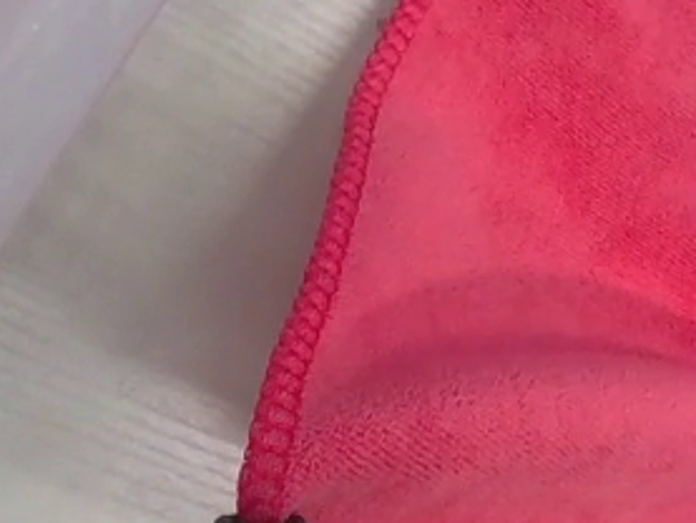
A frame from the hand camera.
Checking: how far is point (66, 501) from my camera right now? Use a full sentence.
From the lens, point (66, 501) is about 21.3 centimeters away.
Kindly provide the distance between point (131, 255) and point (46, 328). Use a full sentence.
A string stretched from point (131, 255) to point (46, 328) would measure 2.4 centimeters.
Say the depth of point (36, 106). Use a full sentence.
The distance from the camera to point (36, 106) is 9.9 centimeters.
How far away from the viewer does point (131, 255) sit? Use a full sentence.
In this image, the depth of point (131, 255) is roughly 20.7 centimeters.
